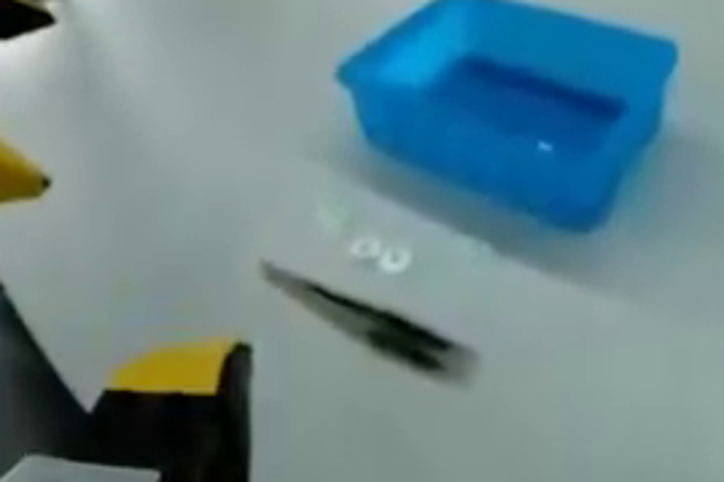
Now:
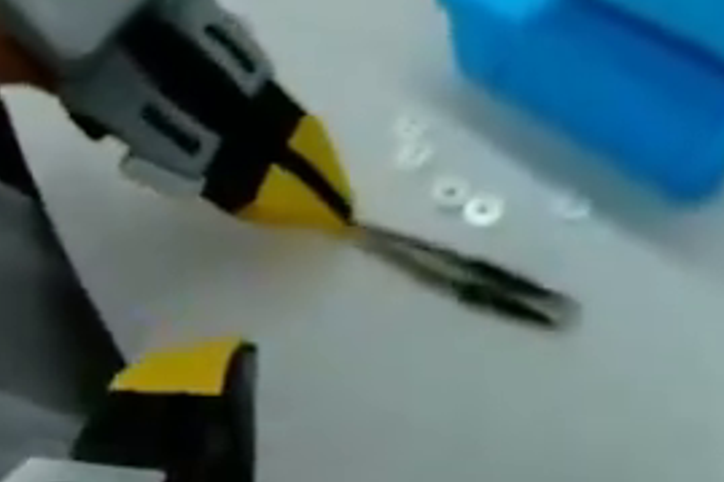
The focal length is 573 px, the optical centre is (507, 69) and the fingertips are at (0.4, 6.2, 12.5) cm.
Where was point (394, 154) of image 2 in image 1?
[312, 220]
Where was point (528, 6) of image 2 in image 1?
[424, 77]
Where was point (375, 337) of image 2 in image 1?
[306, 380]
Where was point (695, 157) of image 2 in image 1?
[583, 191]
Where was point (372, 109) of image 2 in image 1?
[289, 182]
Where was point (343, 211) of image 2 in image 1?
[268, 272]
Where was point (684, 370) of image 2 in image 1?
[596, 380]
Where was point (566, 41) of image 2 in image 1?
[461, 104]
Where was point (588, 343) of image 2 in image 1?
[495, 377]
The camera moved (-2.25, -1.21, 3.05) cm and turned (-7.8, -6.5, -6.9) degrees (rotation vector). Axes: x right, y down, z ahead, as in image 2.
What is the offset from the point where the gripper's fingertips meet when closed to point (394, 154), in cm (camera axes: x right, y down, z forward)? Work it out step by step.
In image 1: (312, 220)
Lens distortion: too large to triangulate
Estimated depth ≈ 28.4 cm
Right of the camera = (x - centre x) · depth / focal length = (394 - 507) · 28.4 / 573 = -5.6 cm
Down from the camera = (y - centre y) · depth / focal length = (154 - 69) · 28.4 / 573 = 4.2 cm
Offset = (right, down, depth) - fingertips = (-5.6, 4.2, 28.4) - (0.4, 6.2, 12.5) = (-6.0, -2.0, 15.9) cm
Between the fingers? no
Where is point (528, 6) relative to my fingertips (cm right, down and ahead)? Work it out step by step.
In image 1: (424, 77)
Lens distortion: small
Without the rotation = (424, 77) rotated by (7.8, 6.5, 6.9) degrees = (493, -7)
Parallax in x = 493 - 528 = -35 px
Pixels from centre = 493 - 507 = -14 px
Depth = (focal length · move right - pixels from centre · move ahead) / parallax = (573 · (-2.25) - (-14) · 3.05) / (-35) = (-1289.25 - (-42.7)) / (-35) = -1246.55 / (-35) = 35.6 cm
Right of the camera = (x - centre x) · depth / focal length = (528 - 507) · 35.6 / 573 = 1.3 cm
Down from the camera = (y - centre y) · depth / focal length = (6 - 69) · 35.6 / 573 = -3.9 cm
Offset = (right, down, depth) - fingertips = (1.3, -3.9, 35.6) - (0.4, 6.2, 12.5) = (0.9, -10.1, 23.1) cm
Between the fingers? no
